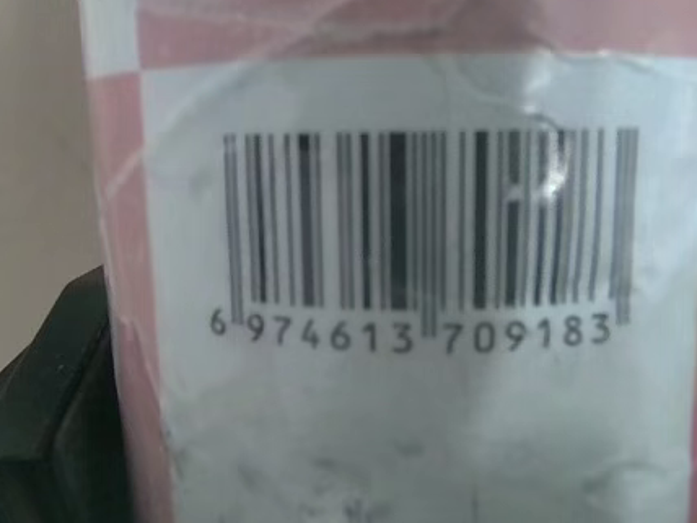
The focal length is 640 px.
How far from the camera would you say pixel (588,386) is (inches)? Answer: 2.0in
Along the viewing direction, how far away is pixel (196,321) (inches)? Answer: 2.1in
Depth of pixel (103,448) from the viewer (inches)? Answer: 2.5in
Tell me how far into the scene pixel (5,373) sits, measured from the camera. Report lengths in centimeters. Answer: 6.4cm
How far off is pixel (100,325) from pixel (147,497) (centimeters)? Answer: 1.9cm
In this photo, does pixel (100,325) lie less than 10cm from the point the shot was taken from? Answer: yes
